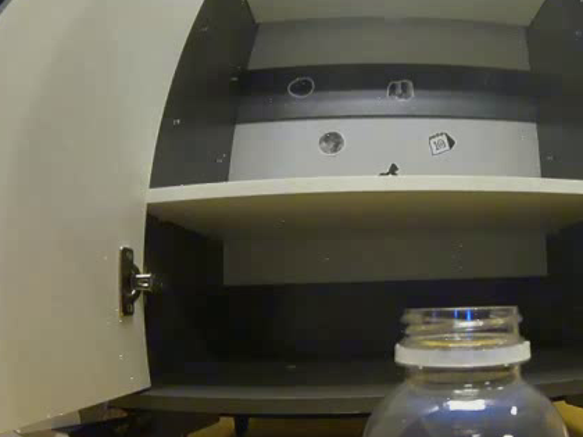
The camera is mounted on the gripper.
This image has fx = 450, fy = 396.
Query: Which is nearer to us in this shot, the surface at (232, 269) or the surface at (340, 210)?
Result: It's the surface at (340, 210).
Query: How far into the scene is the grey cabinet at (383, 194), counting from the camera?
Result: Roughly 0.420 m from the viewpoint.
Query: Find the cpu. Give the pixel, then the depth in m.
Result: I can't find the cpu in this picture.
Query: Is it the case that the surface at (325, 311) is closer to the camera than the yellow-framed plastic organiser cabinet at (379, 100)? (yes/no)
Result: I don't see any yellow-framed plastic organiser cabinet in this image.
